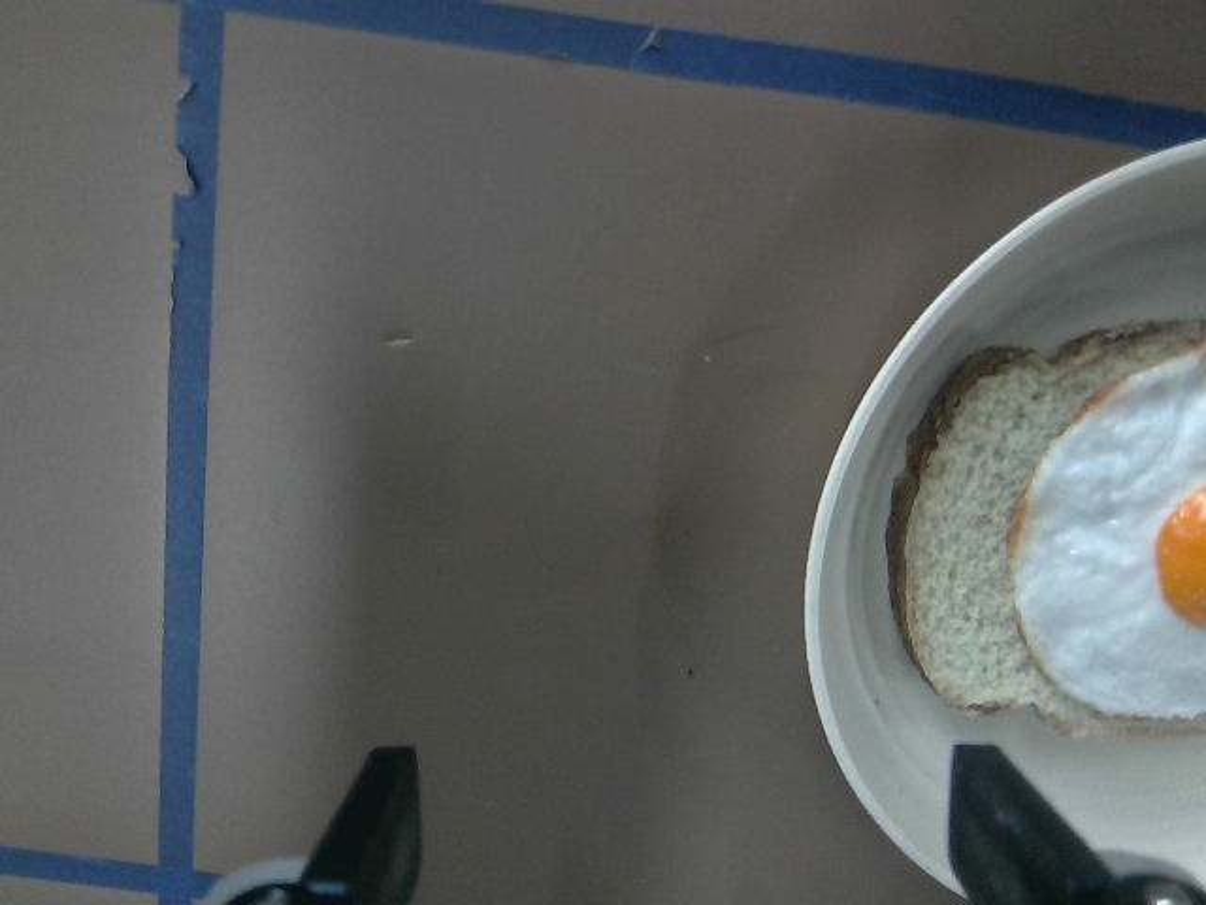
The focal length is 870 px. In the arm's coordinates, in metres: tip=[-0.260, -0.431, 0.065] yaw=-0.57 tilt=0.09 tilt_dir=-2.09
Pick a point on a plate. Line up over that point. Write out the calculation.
Plate: pixel (1112, 255)
Going straight down, the gripper lands at: (655, 618)
Offset right in the picture ≈ 0.106 m
Offset up in the picture ≈ 0.092 m
Picture right, in the arm's axes = (cos(yaw), sin(yaw)) = (cos(-0.57), sin(-0.57)) = (0.842, -0.540)
Picture up, in the arm's axes = (-sin(yaw), cos(yaw)) = (0.540, 0.842)
Move = offset right * picture right + offset up * picture up = 0.106 * (0.842, -0.540) + 0.092 * (0.540, 0.842) = (0.139, 0.020) m
Goal = tip + move = (-0.260, -0.431) + (0.139, 0.020) = (-0.121, -0.411) m
Length of the move = sqrt(0.139^2 + 0.020^2) = 0.140 m
Lined up before moving (within 0.02 m)? 0.140 >= 0.02, so no
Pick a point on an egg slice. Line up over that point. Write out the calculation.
Egg slice: pixel (1107, 542)
Going straight down, the gripper lands at: (655, 618)
Offset right in the picture ≈ 0.101 m
Offset up in the picture ≈ 0.027 m
Picture right, in the arm's axes = (cos(yaw), sin(yaw)) = (cos(-0.57), sin(-0.57)) = (0.842, -0.540)
Picture up, in the arm's axes = (-sin(yaw), cos(yaw)) = (0.540, 0.842)
Move = offset right * picture right + offset up * picture up = 0.101 * (0.842, -0.540) + 0.027 * (0.540, 0.842) = (0.100, -0.032) m
Goal = tip + move = (-0.260, -0.431) + (0.100, -0.032) = (-0.160, -0.463) m
Length of the move = sqrt(0.100^2 + (-0.032)^2) = 0.105 m
Lined up before moving (within 0.02 m)? 0.105 >= 0.02, so no
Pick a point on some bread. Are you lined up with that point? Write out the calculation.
Bread: pixel (1007, 400)
Going straight down, the gripper lands at: (655, 618)
Offset right in the picture ≈ 0.080 m
Offset up in the picture ≈ 0.059 m
Picture right, in the arm's axes = (cos(yaw), sin(yaw)) = (cos(-0.57), sin(-0.57)) = (0.842, -0.540)
Picture up, in the arm's axes = (-sin(yaw), cos(yaw)) = (0.540, 0.842)
Move = offset right * picture right + offset up * picture up = 0.080 * (0.842, -0.540) + 0.059 * (0.540, 0.842) = (0.099, 0.006) m
Goal = tip + move = (-0.260, -0.431) + (0.099, 0.006) = (-0.161, -0.425) m
Length of the move = sqrt(0.099^2 + 0.006^2) = 0.099 m
Lined up (within 0.02 m)? 0.099 >= 0.02, so no
